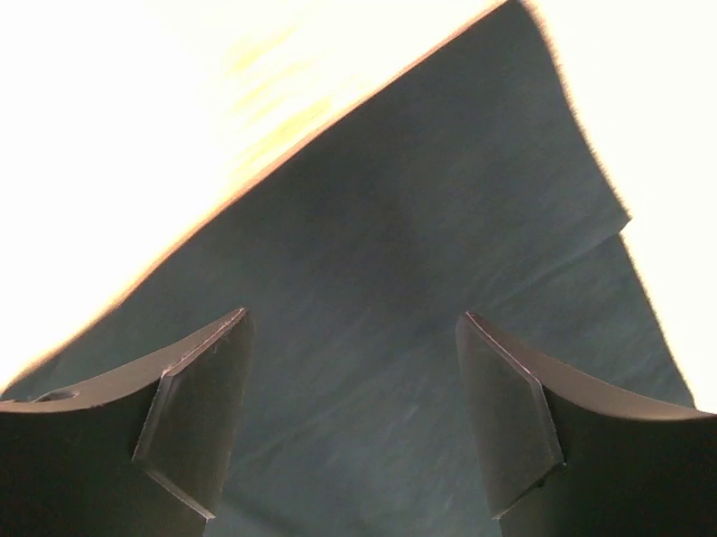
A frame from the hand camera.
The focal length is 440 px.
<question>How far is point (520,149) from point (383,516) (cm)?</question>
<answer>22.3 cm</answer>
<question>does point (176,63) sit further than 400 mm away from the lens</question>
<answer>Nope</answer>
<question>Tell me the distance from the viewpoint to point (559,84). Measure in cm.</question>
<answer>16.3 cm</answer>
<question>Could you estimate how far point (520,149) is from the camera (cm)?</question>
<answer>17.3 cm</answer>
